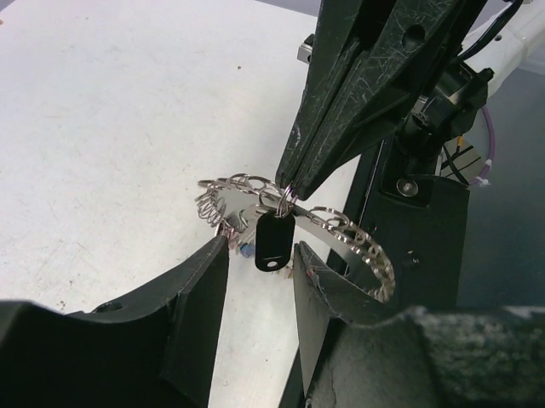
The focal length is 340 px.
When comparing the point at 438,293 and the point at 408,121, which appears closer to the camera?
the point at 438,293

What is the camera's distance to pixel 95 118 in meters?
0.50

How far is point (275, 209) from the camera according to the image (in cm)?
17.2

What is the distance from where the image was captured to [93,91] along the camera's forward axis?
20.81 inches

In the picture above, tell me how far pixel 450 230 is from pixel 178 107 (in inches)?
16.96

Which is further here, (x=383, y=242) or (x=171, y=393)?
(x=383, y=242)

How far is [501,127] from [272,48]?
40.2 cm

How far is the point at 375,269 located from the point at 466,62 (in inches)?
12.32

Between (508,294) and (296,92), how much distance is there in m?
0.41

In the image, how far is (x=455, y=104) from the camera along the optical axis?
14.48 inches

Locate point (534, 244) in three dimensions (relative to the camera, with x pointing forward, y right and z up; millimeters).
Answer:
(437, 348, -48)

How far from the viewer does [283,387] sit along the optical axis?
1.143 feet

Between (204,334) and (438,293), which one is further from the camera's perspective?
(438,293)

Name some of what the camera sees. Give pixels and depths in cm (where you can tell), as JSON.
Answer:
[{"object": "dark-headed key", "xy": [272, 240], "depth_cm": 18.2}, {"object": "keyring", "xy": [336, 223]}]

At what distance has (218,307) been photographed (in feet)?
0.42

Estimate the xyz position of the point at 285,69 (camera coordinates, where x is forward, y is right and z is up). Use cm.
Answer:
(56.9, 2.5, 23.6)

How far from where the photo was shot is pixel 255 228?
0.19m

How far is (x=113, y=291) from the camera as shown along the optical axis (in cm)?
38.6
